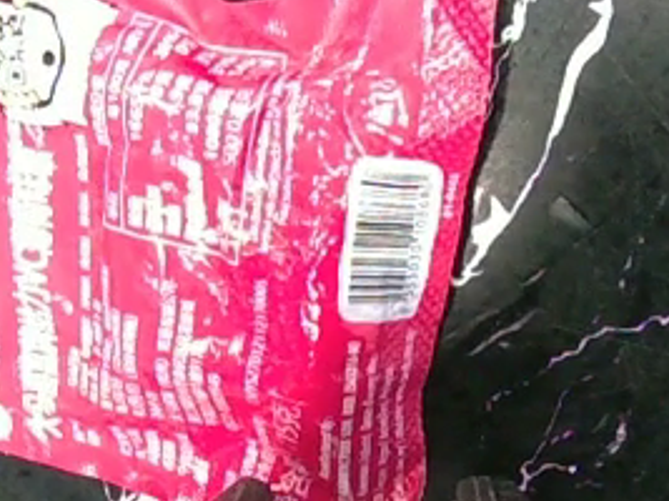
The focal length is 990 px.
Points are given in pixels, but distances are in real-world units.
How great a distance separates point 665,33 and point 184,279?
75 millimetres

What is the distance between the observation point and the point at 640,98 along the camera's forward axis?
0.13 m

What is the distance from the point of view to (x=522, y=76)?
5.21 inches

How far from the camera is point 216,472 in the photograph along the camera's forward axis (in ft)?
0.52

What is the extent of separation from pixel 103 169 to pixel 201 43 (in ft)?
0.08

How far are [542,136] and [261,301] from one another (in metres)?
0.05

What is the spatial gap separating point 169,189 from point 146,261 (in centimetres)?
1.2

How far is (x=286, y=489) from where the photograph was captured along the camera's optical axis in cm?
15.1

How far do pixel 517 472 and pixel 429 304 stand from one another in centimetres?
2.9

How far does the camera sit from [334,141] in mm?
135

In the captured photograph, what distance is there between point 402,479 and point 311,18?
0.222 ft

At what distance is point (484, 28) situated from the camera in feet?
0.42

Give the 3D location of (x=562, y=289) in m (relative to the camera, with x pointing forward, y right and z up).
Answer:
(0.136, 0.032, -0.005)

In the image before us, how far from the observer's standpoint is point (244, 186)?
14.2 centimetres

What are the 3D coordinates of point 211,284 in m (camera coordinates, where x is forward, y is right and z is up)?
(0.147, -0.018, -0.005)

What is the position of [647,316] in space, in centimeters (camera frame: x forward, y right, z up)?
(13.2, 4.3, -0.9)

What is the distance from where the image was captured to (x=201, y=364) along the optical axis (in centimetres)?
15.2

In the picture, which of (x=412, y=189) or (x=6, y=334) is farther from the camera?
(x=6, y=334)

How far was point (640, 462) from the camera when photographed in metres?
0.14

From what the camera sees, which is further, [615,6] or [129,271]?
[129,271]
